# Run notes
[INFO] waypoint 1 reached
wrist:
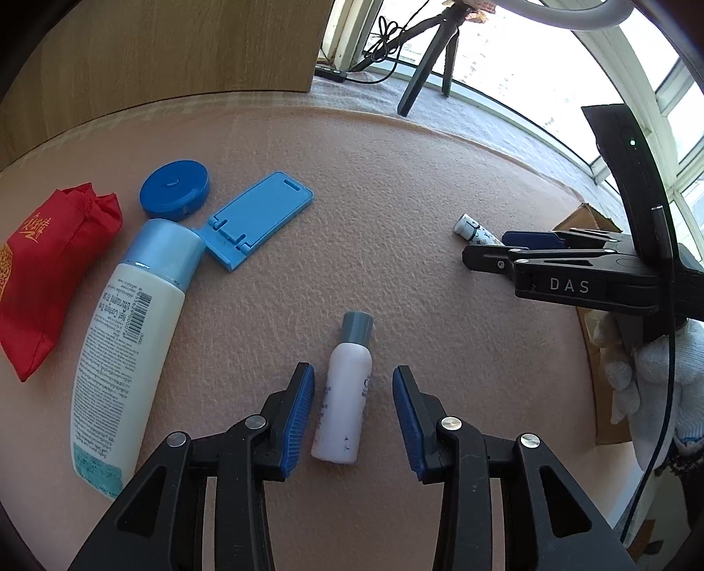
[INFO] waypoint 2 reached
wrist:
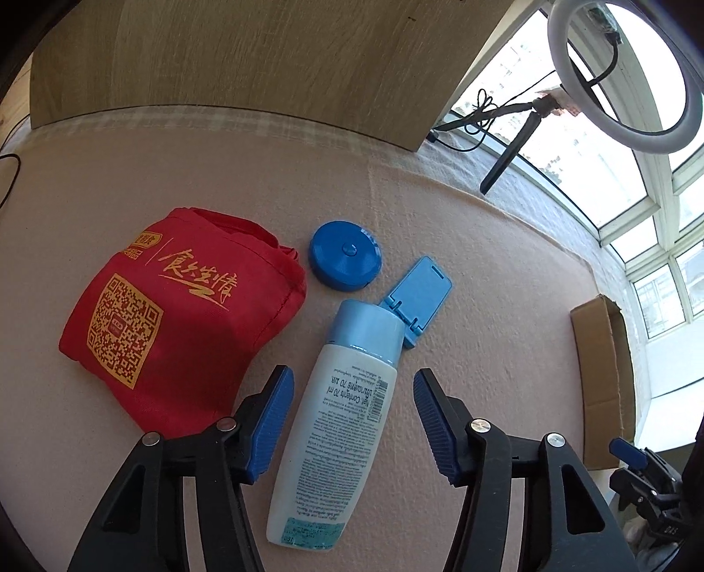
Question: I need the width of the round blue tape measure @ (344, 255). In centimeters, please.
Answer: 4.9cm.

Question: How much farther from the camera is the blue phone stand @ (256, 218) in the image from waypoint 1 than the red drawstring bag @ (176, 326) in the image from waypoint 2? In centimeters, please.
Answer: 6.2cm.

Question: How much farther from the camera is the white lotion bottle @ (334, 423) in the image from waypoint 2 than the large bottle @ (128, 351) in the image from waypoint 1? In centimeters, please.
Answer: 3.5cm.

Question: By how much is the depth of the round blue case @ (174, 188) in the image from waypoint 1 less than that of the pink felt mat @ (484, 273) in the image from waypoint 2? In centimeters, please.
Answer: 11.8cm.

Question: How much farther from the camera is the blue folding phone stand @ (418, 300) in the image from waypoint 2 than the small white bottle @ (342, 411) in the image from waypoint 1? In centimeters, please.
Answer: 8.5cm.

